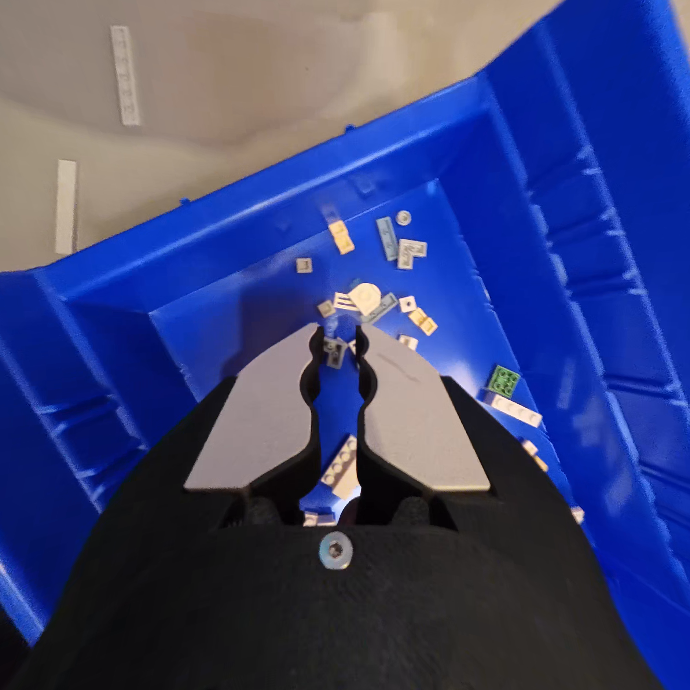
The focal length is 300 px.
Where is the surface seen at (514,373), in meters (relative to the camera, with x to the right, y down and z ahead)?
(0.105, 0.018, 0.183)

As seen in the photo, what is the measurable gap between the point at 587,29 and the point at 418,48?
11.8cm

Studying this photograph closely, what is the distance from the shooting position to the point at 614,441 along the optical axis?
0.148 meters

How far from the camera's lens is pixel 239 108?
0.164 meters

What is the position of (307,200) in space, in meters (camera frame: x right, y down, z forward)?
(-0.016, -0.063, 0.129)

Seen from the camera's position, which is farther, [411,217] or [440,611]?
[411,217]

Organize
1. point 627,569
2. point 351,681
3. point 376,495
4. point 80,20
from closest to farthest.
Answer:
point 351,681 < point 376,495 < point 80,20 < point 627,569

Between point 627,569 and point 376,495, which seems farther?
point 627,569

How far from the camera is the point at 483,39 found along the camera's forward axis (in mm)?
176

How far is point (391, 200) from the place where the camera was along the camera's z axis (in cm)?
17.3

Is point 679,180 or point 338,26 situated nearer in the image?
point 679,180

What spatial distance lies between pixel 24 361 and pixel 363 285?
14.1 cm

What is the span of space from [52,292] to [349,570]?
0.135 meters

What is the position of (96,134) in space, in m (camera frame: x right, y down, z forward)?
(-0.132, -0.112, 0.156)

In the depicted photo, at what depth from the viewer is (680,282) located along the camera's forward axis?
9.8 cm

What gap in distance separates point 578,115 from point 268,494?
0.496ft

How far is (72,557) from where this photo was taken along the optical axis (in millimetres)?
84

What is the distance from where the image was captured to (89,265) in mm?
110

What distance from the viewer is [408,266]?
17.2cm

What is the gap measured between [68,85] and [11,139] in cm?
4.0

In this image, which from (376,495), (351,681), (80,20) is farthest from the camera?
(80,20)

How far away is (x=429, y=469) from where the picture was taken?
2.65 inches

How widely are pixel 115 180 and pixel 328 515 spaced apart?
8.76 inches
